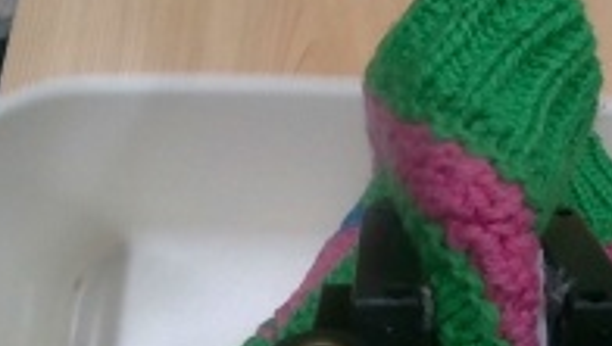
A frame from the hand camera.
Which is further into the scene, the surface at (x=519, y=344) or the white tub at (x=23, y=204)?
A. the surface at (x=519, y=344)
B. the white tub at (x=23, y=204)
B
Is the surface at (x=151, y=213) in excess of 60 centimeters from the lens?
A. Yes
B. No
B
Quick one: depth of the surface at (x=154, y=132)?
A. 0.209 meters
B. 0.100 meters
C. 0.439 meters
A
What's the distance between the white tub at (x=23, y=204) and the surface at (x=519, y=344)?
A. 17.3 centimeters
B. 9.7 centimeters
A
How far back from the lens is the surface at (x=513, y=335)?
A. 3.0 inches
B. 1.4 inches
A
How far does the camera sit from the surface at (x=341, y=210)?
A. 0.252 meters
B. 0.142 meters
A
